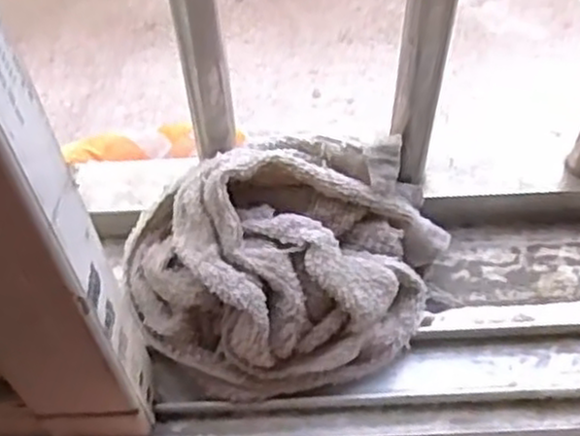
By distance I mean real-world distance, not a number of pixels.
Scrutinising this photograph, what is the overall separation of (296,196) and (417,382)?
0.353ft

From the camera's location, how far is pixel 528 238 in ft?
1.398

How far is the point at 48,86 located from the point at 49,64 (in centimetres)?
9.7

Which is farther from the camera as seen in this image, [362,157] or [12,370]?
[362,157]

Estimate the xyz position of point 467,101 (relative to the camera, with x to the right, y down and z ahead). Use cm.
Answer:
(41.6, -27.2, 176.8)

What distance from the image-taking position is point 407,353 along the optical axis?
37.4cm

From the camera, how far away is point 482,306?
1.286ft

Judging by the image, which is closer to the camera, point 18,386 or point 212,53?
point 18,386

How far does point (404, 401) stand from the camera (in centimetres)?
36.1

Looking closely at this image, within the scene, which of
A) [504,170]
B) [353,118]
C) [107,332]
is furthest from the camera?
[353,118]

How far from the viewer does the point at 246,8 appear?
194.4cm

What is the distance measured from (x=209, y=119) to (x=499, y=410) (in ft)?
0.651

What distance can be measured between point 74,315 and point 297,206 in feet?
0.487

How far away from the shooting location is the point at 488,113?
69.31 inches

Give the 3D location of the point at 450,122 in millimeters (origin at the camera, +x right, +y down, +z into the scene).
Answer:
(360, -215, 1698)

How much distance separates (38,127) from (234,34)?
1746 millimetres

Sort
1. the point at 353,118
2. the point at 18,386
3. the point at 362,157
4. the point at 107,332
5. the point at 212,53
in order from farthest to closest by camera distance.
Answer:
the point at 353,118
the point at 362,157
the point at 212,53
the point at 18,386
the point at 107,332

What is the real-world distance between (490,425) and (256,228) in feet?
0.469

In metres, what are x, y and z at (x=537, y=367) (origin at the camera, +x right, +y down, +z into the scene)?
(0.122, 0.073, 0.372)

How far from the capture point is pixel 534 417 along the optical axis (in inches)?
14.05

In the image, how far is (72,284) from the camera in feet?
0.754

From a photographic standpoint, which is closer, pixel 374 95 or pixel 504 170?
pixel 504 170

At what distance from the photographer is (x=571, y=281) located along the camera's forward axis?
404 mm
